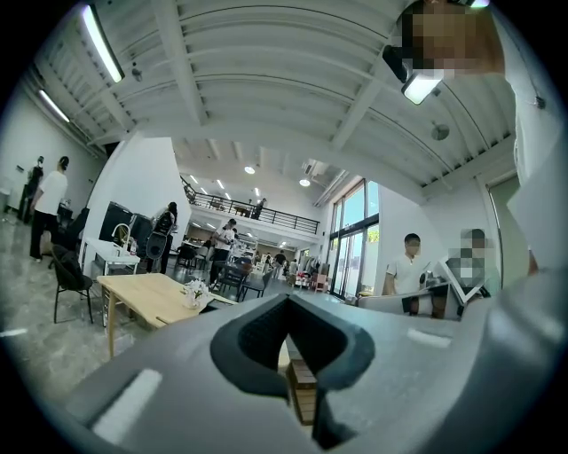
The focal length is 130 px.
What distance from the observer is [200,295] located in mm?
768

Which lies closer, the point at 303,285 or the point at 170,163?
the point at 170,163

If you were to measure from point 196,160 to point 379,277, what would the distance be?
401.53 inches

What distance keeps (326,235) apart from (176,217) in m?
5.647

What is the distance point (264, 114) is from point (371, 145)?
4.732 feet

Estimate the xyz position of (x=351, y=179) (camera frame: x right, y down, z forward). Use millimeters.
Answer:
(2565, -1887, 4682)

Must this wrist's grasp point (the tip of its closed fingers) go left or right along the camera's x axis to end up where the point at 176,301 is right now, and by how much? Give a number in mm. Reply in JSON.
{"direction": "left", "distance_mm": 809}

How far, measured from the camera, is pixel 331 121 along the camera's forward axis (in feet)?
4.229

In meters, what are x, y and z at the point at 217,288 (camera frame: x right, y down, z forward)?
(-1.423, 1.279, 2.542)

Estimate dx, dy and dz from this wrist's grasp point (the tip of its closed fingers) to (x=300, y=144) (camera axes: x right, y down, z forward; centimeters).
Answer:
(18.8, -112.0, 143.3)

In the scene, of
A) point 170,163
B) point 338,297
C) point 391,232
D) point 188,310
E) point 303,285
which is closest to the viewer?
point 188,310

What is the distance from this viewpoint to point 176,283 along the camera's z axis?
1078 mm

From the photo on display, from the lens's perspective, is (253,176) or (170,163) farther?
(253,176)

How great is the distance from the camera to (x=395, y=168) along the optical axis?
162.7 centimetres

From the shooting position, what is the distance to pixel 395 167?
5.248ft

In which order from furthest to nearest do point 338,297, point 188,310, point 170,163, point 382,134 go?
point 338,297
point 170,163
point 382,134
point 188,310

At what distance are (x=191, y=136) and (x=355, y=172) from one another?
2.478 meters

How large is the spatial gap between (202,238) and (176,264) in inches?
190.85

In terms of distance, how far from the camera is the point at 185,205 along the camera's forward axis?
14.543 feet

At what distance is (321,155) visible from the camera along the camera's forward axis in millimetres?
1582

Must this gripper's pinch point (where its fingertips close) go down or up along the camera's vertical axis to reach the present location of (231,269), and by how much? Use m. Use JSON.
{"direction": "down", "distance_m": 0.615}

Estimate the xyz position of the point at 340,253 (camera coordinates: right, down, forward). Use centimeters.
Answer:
(219.4, 97.9, 506.4)

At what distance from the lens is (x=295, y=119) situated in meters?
1.376

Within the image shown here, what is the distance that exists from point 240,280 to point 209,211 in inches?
215.69

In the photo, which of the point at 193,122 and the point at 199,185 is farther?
the point at 199,185

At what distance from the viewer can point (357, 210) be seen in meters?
4.547

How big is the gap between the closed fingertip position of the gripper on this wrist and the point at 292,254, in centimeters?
721.0
